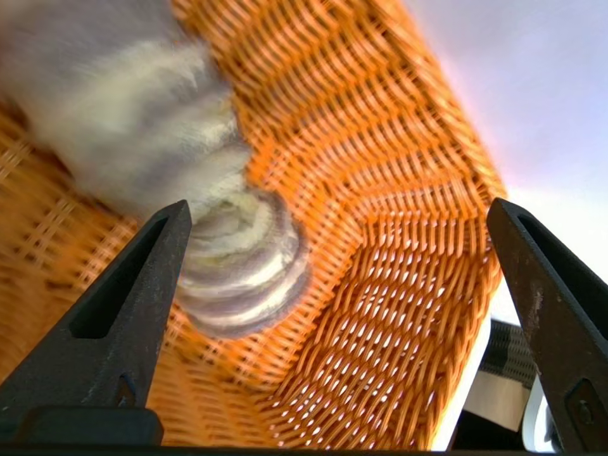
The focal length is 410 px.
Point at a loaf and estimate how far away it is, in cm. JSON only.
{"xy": [147, 126], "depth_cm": 13.8}
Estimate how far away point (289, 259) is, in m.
0.163
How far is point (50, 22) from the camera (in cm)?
12.6
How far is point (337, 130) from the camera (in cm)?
21.0
